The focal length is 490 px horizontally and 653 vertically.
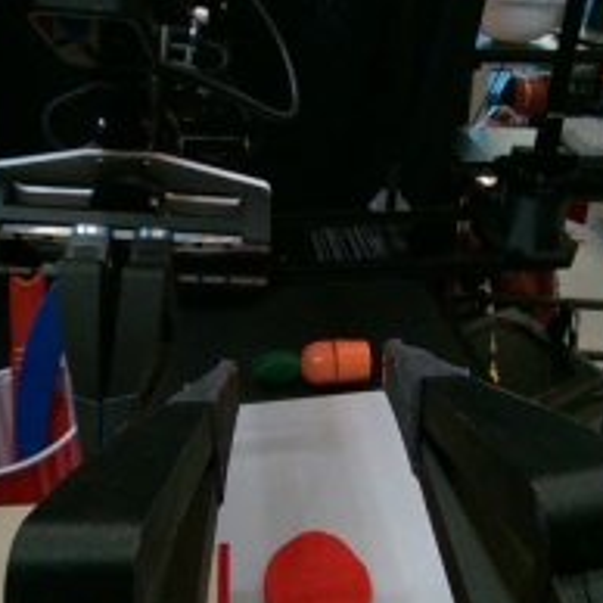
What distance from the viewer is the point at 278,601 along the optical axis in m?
0.342

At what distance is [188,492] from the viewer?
9.6cm

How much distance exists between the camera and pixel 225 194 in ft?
0.823

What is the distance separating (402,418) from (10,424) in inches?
13.79

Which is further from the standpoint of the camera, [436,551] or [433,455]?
[436,551]

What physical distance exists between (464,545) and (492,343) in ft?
3.180

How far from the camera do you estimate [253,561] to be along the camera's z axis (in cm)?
37.6

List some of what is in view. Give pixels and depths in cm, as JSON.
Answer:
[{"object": "board", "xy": [371, 501], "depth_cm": 41.9}, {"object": "dough", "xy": [315, 589], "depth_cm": 34.7}]

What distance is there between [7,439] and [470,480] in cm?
38.5

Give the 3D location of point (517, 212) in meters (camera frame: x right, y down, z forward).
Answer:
(0.348, -0.107, 0.776)

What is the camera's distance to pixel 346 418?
49.6 cm

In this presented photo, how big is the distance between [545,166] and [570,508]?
0.821 m

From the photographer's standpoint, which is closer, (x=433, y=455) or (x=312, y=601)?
(x=433, y=455)

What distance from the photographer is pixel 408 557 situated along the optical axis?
0.378m

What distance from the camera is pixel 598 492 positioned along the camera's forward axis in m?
0.073

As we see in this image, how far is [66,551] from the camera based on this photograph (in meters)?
0.070

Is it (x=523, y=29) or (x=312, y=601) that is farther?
(x=523, y=29)

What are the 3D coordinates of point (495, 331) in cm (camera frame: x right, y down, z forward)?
(40.7, 4.6, 101.2)
